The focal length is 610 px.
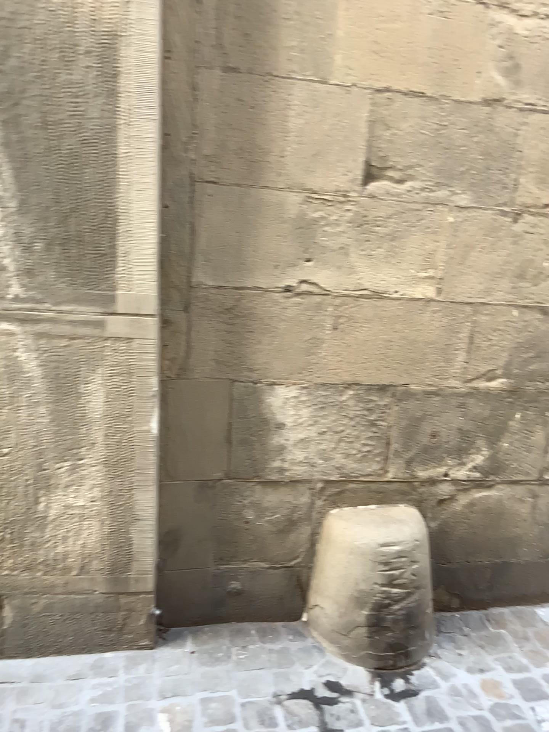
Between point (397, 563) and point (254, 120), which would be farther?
point (397, 563)

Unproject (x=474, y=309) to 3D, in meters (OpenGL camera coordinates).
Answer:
(0.67, 0.18, -2.04)

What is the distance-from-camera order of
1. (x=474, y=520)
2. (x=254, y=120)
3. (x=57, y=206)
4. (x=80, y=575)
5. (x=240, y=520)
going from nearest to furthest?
1. (x=57, y=206)
2. (x=254, y=120)
3. (x=80, y=575)
4. (x=240, y=520)
5. (x=474, y=520)

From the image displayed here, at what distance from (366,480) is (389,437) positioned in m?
0.17

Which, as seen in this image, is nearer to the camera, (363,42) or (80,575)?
(363,42)

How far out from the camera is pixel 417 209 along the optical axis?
192cm

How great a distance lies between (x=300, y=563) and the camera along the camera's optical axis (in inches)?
85.3

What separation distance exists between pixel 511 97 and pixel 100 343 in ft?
4.79

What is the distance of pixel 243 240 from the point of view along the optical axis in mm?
1845

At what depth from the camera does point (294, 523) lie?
2117 mm

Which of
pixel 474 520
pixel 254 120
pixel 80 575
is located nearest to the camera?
pixel 254 120

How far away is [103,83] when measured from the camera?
5.13 feet

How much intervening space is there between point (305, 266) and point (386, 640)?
1249 millimetres

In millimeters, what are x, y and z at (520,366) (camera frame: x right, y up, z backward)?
(856, -8, -2131)

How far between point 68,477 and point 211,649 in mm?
758

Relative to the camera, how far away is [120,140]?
5.26 ft

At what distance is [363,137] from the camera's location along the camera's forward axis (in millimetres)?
1834

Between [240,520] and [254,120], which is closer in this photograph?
[254,120]

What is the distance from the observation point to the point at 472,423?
7.05 feet

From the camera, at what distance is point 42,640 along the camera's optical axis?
6.45ft

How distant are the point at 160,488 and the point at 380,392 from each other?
0.80 meters

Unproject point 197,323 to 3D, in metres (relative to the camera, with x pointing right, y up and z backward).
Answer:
(-0.24, 0.13, -1.89)

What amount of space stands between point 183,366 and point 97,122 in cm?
74
